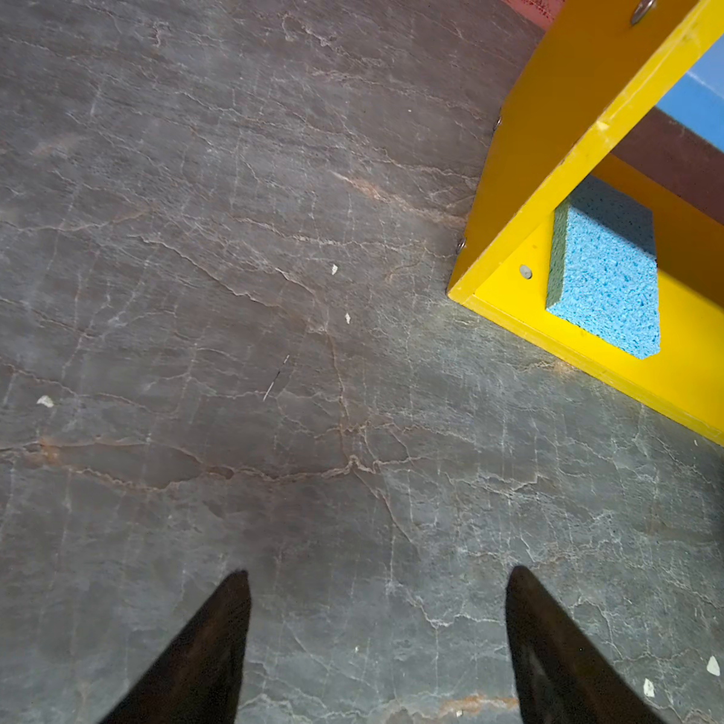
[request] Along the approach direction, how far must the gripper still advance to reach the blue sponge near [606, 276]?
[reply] roughly 0.198 meters
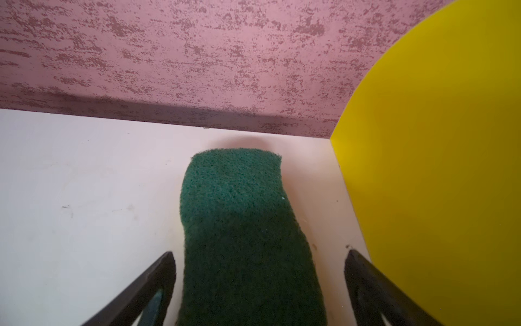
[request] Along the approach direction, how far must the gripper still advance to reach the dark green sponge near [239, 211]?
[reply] roughly 0.020 meters
